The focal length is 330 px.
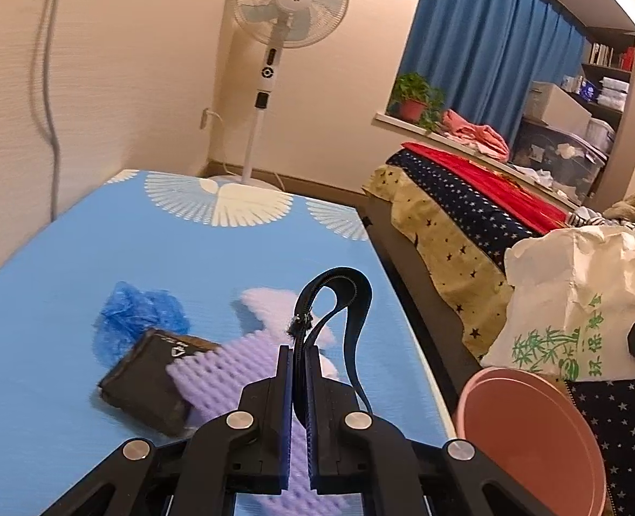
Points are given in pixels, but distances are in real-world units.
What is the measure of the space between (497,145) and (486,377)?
1737mm

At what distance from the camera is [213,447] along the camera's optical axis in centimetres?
6.3

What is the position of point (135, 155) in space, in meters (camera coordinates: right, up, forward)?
(-0.377, 0.220, 0.599)

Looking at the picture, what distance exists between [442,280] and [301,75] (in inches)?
45.04

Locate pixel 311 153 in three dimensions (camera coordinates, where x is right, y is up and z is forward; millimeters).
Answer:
(-28, 507, 1562)

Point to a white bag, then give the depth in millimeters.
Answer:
[579,309], 138 millimeters

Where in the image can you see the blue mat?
(3,352)

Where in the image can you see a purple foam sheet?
(240, 385)

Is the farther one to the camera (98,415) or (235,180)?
(235,180)

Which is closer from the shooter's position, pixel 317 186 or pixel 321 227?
pixel 321 227

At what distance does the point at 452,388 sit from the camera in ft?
1.970

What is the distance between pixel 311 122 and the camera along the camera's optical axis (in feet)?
4.851

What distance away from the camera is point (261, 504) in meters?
0.151

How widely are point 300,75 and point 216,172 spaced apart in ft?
1.951

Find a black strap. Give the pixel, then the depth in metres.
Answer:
[360,298], 0.128 metres

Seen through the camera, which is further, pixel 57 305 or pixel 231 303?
pixel 231 303

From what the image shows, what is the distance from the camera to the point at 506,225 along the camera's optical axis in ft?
1.824

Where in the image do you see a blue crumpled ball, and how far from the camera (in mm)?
(138,317), 249 mm

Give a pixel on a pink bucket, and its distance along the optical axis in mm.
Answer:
(531, 444), 342 mm

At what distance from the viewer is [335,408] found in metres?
0.084

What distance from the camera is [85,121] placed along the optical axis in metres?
0.357

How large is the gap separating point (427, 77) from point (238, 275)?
2198 mm

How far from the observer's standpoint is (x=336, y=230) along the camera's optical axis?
0.540 metres
